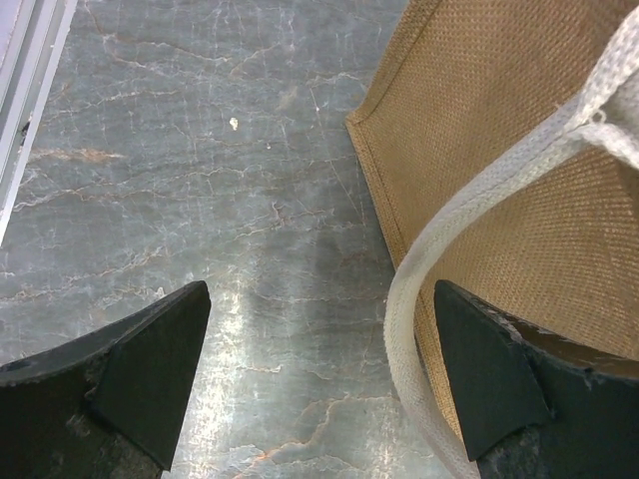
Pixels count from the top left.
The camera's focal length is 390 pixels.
Out of point (x=543, y=433) and point (x=571, y=333), the one further from the camera is point (x=571, y=333).
The 3D distance between point (x=133, y=85) and point (x=43, y=62) comes to 0.07 meters.
As the crow flies, point (x=197, y=135) to point (x=130, y=459) is 0.27 meters.
Point (x=571, y=333) and point (x=31, y=124) sit about 0.39 meters from each other.
